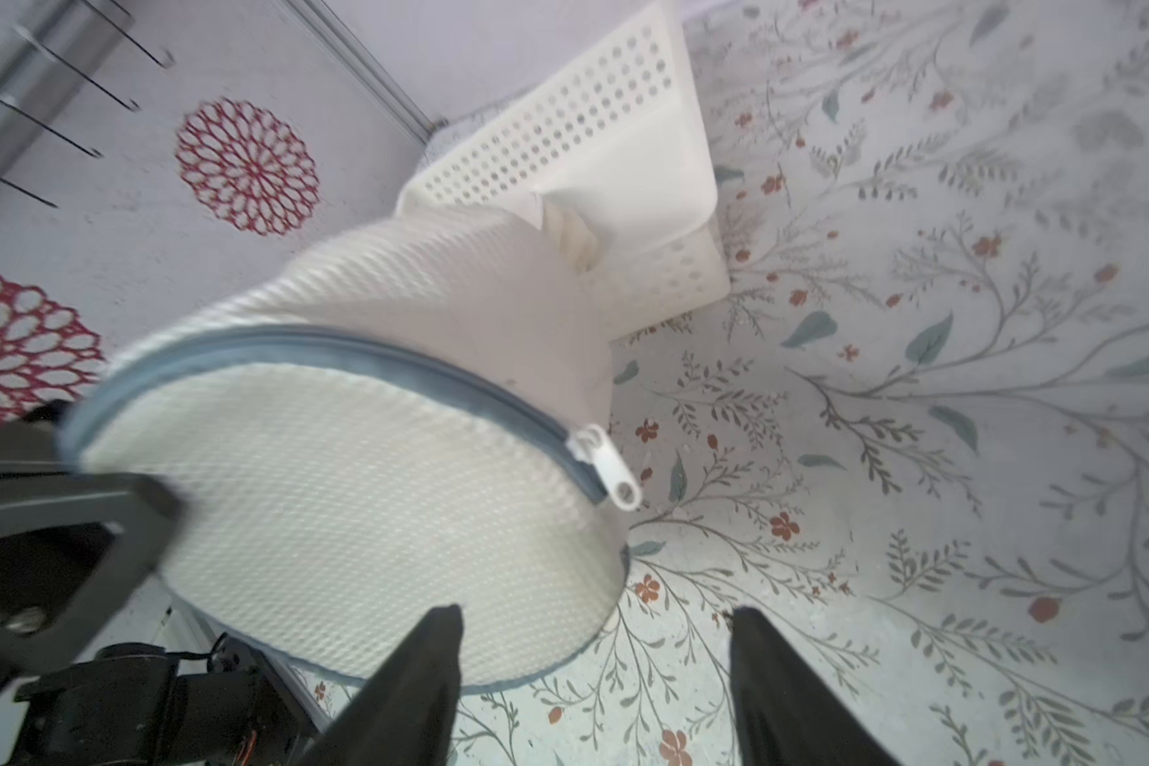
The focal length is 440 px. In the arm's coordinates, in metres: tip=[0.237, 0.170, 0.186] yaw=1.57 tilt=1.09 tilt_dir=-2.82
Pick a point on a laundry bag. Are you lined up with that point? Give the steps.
Laundry bag: at (368, 415)
Where the gripper would land, going straight down: (773, 653)
Error right in the picture: about -0.048 m
Error up in the picture: about 0.047 m
Picture right, in the arm's axes = (cos(yaw), sin(yaw)) = (cos(1.57), sin(1.57)) = (0.001, 1.000)
Picture up, in the arm's axes = (-sin(yaw), cos(yaw)) = (-1.000, 0.001)
Move = error right * picture right + error up * picture up = -0.048 * (0.001, 1.000) + 0.047 * (-1.000, 0.001) = (-0.047, -0.048) m
Goal = tip + move = (0.237, 0.170) + (-0.047, -0.048) = (0.190, 0.122) m
Distance to move = sqrt((-0.047)^2 + (-0.048)^2) = 0.067 m
Lined up (within 0.02 m)? 0.067 >= 0.02, so no
